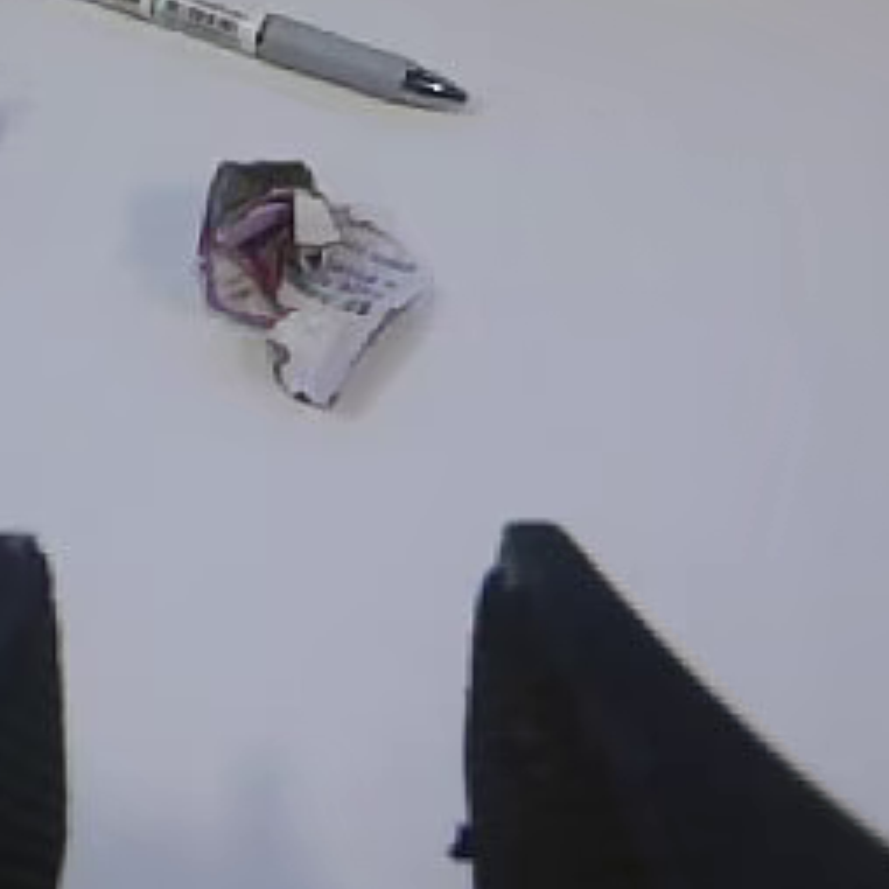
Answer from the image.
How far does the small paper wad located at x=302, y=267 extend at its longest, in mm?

48 mm

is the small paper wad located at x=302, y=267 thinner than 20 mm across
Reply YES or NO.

NO

